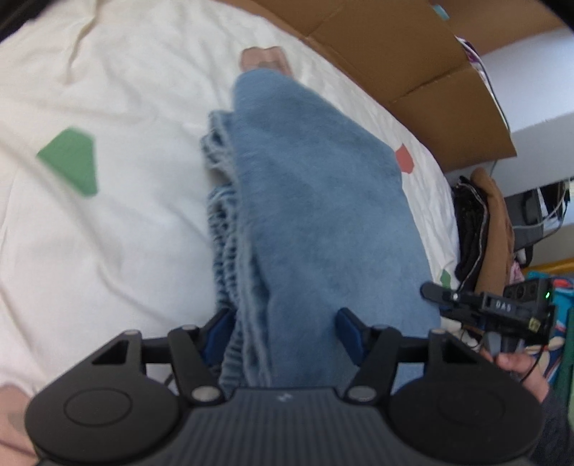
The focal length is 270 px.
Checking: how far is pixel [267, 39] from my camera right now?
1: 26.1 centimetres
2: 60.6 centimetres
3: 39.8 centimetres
1
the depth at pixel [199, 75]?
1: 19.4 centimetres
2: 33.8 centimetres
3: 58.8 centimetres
1
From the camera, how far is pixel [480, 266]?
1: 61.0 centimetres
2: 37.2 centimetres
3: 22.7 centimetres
2
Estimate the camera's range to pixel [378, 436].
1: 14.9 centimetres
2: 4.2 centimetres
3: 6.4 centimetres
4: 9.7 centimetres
2
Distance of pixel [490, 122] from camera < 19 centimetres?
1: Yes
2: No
2
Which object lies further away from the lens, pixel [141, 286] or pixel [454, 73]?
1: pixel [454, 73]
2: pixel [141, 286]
1
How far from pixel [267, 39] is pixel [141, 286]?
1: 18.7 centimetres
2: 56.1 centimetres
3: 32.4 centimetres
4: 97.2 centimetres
3
